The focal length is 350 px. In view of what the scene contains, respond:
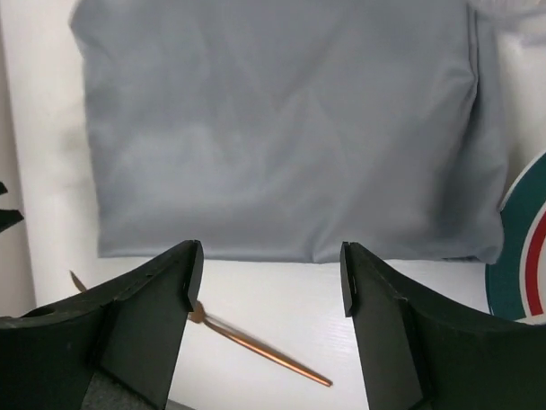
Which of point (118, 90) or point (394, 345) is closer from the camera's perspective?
point (394, 345)

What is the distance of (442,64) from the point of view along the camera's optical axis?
214 millimetres

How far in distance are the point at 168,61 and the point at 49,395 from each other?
14.65 inches

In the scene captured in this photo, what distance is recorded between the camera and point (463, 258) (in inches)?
8.61

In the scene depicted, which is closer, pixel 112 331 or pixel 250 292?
pixel 112 331

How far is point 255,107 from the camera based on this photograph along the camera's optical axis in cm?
30.8

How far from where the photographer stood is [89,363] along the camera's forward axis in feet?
0.234

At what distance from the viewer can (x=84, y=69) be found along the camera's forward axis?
482 millimetres

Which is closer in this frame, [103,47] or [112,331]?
[112,331]

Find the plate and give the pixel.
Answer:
(532, 253)

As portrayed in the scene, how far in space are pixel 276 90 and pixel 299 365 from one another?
0.238m

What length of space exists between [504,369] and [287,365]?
0.295 metres

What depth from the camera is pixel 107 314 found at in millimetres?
79

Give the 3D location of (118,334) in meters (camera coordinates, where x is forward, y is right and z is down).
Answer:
(0.084, -0.036, 0.031)

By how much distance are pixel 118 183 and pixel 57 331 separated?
0.429m

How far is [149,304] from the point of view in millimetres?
101

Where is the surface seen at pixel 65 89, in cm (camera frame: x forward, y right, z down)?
(53.7, -31.4, -17.4)

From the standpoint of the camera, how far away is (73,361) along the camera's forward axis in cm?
6.6
